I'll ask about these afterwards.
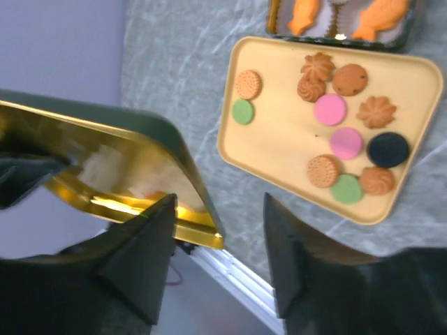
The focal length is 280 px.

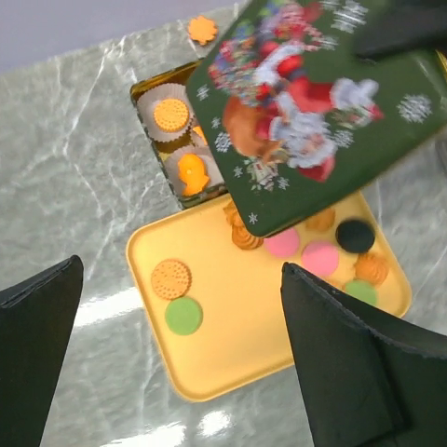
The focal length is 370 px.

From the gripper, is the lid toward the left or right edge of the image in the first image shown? left
